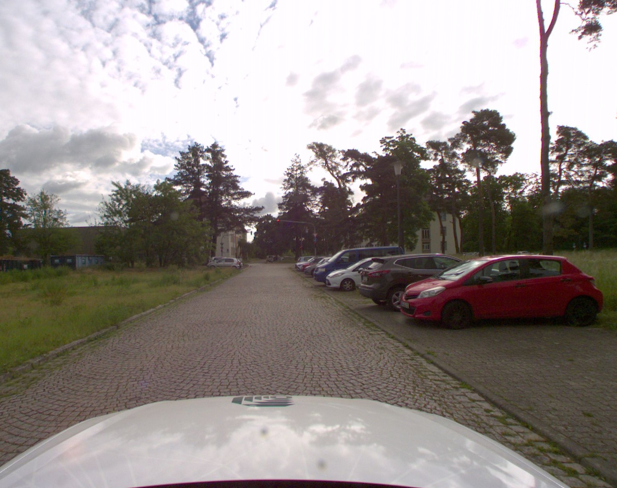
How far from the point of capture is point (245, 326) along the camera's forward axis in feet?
26.1

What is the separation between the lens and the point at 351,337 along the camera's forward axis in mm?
7209

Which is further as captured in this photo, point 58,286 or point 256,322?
point 58,286

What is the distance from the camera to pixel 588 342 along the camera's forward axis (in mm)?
6879

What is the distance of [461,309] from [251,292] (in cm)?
962

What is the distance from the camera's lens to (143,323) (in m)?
8.60

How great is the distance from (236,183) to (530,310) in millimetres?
60285

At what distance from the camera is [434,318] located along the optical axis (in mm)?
8148

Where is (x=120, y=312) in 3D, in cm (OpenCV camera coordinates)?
(-493, 176, 898)

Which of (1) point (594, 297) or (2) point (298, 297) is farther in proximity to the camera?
(2) point (298, 297)

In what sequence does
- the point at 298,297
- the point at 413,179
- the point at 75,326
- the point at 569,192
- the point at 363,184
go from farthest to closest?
the point at 569,192, the point at 413,179, the point at 363,184, the point at 298,297, the point at 75,326

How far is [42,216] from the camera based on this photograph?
63.3m

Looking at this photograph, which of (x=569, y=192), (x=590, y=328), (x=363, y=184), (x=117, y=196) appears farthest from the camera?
(x=569, y=192)

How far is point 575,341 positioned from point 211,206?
54.8 metres

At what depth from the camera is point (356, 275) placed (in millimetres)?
17149

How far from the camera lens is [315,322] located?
866cm

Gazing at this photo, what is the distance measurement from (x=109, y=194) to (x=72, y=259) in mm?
9997

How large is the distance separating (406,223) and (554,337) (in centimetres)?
4821

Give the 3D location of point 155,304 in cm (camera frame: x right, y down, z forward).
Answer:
(-502, 193, 1144)

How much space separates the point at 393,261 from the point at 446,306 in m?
2.98

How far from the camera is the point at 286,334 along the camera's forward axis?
7213 mm

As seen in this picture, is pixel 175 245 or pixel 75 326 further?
pixel 175 245

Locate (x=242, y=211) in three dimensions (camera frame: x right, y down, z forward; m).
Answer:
(-11.87, -5.64, 63.62)
